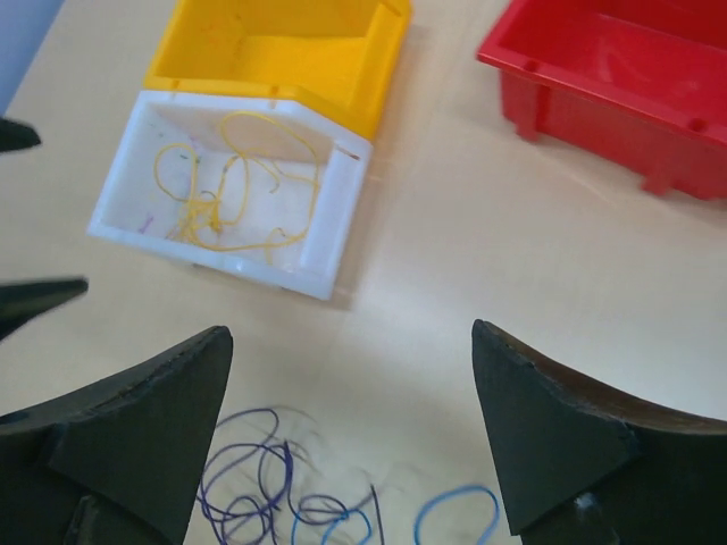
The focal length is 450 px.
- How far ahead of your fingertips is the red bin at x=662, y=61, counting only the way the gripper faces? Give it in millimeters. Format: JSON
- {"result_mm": 221}
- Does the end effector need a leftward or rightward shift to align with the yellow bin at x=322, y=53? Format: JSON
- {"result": "left"}
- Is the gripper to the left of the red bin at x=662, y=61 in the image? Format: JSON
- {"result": true}
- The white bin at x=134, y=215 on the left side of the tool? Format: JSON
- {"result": true}
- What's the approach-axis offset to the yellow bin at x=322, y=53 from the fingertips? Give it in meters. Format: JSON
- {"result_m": 0.319}
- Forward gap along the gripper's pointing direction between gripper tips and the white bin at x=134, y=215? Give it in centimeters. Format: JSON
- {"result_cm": 18.0}
